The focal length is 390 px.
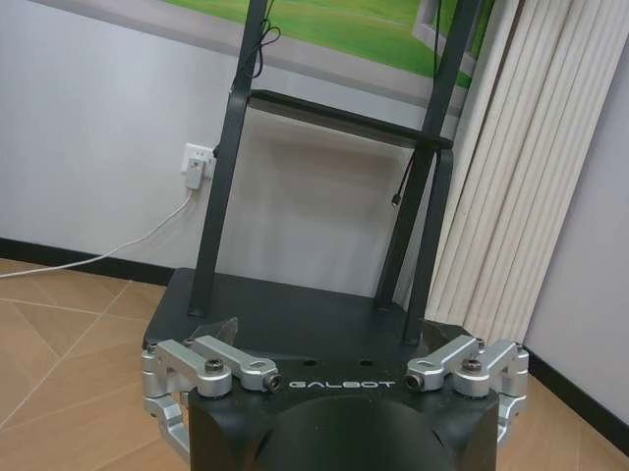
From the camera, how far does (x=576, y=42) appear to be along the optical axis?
3.306ft

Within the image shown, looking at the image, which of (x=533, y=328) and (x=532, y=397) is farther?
(x=533, y=328)

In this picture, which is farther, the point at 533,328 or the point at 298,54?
the point at 533,328

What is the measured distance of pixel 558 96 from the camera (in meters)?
1.034

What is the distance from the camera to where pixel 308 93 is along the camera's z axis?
1.088m

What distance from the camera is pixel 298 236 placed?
119.0 centimetres

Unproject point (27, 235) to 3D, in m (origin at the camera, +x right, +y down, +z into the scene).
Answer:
(-0.810, -0.009, 1.093)

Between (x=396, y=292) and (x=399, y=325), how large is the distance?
190 millimetres

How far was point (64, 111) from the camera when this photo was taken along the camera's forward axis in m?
1.026

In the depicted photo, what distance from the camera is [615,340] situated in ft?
3.112

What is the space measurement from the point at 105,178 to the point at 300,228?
1.887ft

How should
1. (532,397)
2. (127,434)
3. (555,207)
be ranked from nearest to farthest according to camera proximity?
(127,434)
(532,397)
(555,207)

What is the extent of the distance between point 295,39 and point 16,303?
0.967 metres

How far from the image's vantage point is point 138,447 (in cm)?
58.6

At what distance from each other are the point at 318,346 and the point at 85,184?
79.7 centimetres

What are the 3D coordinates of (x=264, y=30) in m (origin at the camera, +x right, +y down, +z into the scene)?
(-0.117, -0.549, 1.008)

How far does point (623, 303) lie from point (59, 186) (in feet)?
4.990

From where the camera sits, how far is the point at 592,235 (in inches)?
41.70

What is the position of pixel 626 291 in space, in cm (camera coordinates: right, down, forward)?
(78.7, 13.3, 94.2)

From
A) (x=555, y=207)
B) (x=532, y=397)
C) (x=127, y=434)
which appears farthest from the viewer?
(x=555, y=207)

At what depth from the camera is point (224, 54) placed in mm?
1039

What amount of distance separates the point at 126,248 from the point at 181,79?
0.512m

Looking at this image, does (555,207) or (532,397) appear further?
(555,207)
